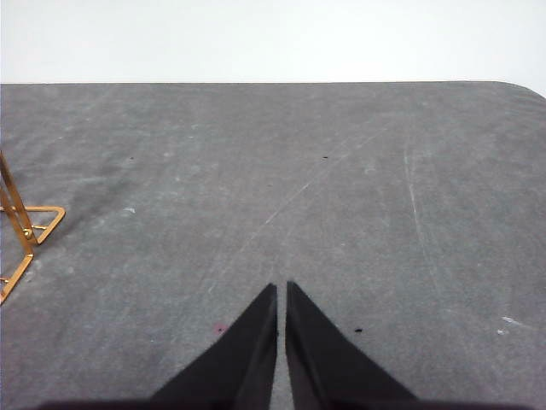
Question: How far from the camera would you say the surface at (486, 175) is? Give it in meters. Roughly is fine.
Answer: approx. 0.41 meters

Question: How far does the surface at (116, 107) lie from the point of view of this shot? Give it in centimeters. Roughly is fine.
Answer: approx. 58 centimeters

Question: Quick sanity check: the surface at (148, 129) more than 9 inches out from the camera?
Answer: yes

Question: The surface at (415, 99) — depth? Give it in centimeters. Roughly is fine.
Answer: approx. 61 centimeters

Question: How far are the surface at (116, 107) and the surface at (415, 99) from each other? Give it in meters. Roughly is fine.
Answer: approx. 0.46 meters

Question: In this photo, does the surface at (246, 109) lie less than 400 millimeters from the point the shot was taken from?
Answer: no

